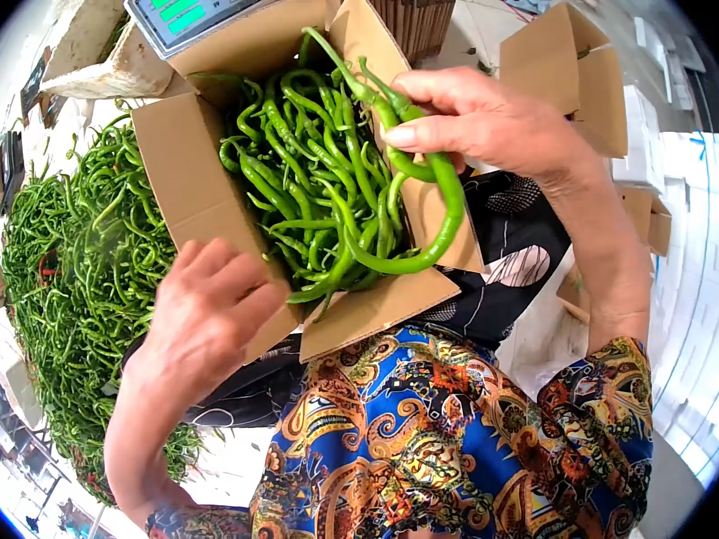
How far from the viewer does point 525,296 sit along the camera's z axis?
1.083 feet

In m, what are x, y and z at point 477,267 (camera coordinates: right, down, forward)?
(0.120, -0.003, 0.262)

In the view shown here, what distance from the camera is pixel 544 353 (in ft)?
2.598

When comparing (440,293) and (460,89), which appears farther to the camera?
(440,293)

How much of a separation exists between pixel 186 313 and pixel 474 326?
0.361m

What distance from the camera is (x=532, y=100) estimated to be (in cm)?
10.8

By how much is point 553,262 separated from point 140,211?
2.417 ft

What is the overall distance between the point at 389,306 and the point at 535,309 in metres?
0.760

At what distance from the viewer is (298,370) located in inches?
14.60

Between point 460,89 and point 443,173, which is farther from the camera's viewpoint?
point 443,173

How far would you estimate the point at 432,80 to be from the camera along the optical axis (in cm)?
13.0

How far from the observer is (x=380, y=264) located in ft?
0.640

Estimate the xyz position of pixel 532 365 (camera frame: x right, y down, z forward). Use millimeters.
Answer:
(620, 339, 802)

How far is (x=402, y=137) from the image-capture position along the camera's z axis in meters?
0.154

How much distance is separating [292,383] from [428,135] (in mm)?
350

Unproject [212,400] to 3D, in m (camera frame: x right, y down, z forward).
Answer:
(-0.185, 0.167, 0.287)

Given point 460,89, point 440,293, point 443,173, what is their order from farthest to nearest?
point 440,293 > point 443,173 > point 460,89

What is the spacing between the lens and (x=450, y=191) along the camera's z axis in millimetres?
175

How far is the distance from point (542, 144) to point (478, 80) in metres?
0.049

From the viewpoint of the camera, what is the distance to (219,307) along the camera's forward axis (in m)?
0.148

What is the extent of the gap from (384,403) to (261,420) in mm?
222

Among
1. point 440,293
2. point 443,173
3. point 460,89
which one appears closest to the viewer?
point 460,89
